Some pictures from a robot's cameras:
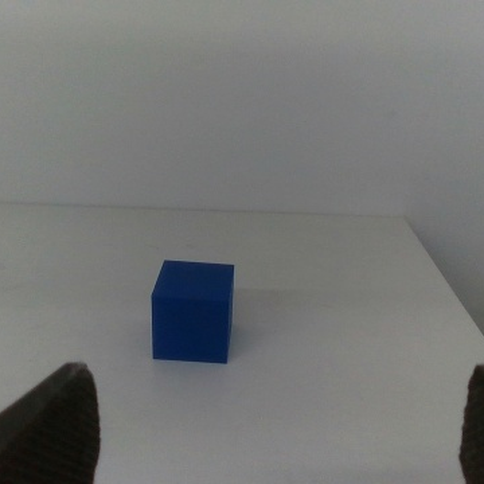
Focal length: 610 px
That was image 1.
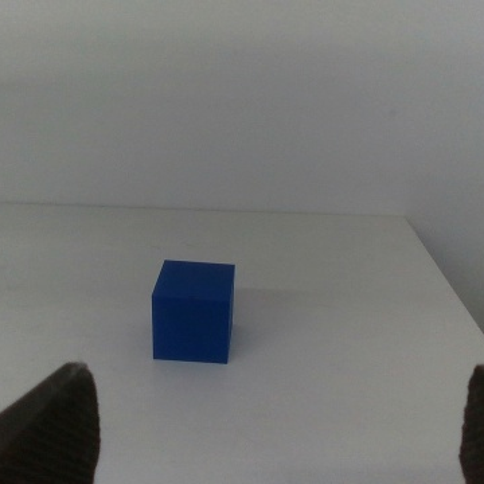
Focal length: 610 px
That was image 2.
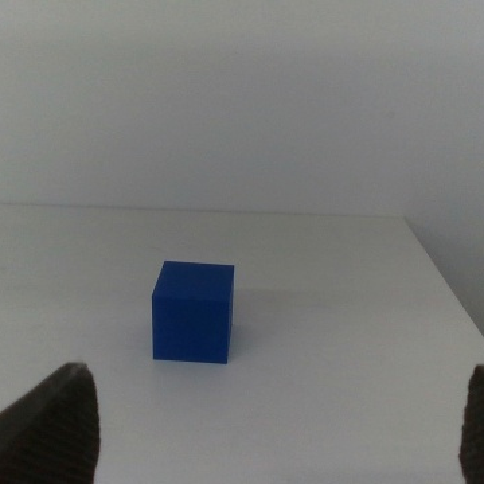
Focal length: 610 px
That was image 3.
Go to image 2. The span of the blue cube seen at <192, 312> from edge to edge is 5.2 centimeters.
